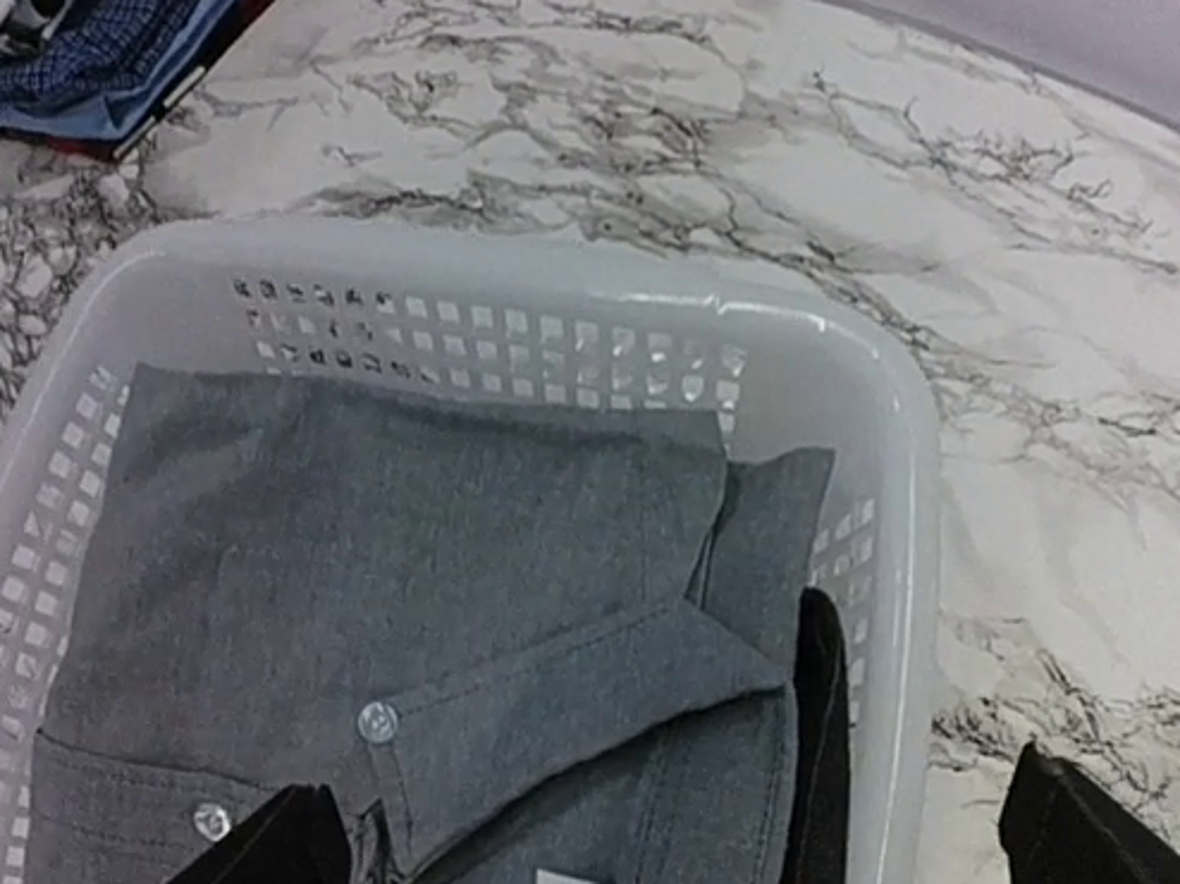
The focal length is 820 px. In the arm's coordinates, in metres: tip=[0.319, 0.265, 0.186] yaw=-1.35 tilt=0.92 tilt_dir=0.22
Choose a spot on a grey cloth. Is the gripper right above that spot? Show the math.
Grey cloth: pixel (314, 553)
Where the gripper would land: (657, 825)
Gap right in the picture: about -0.098 m
Gap up in the picture: about 0.071 m
Picture right, in the arm's axes = (cos(yaw), sin(yaw)) = (cos(-1.35), sin(-1.35)) = (0.219, -0.976)
Picture up, in the arm's axes = (-sin(yaw), cos(yaw)) = (0.976, 0.219)
Move = gap right * picture right + gap up * picture up = -0.098 * (0.219, -0.976) + 0.071 * (0.976, 0.219) = (0.048, 0.111) m
Target = tip + move = (0.319, 0.265) + (0.048, 0.111) = (0.367, 0.376) m
Length of the move = sqrt(0.048^2 + 0.111^2) = 0.121 m
Lined up (within 0.02 m)? 0.121 >= 0.02, so no
